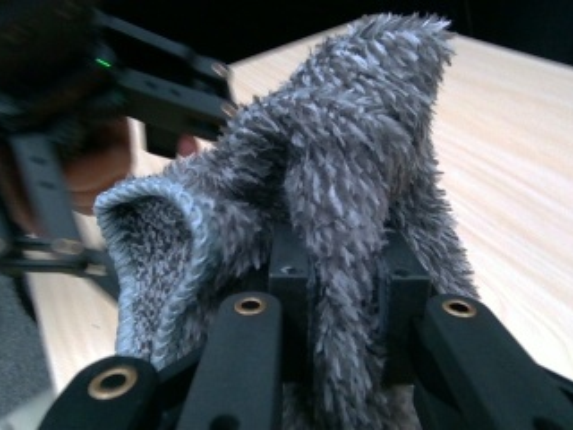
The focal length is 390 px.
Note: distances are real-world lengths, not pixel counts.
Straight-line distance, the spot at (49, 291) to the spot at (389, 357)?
292 millimeters.
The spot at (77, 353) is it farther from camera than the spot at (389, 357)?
Yes.
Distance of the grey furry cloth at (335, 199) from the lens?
77 millimeters.
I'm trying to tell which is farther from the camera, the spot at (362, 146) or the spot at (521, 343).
The spot at (521, 343).
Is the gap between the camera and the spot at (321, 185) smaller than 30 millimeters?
No.
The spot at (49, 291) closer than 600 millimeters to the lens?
Yes.
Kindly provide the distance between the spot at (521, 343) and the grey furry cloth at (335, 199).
209 millimeters.
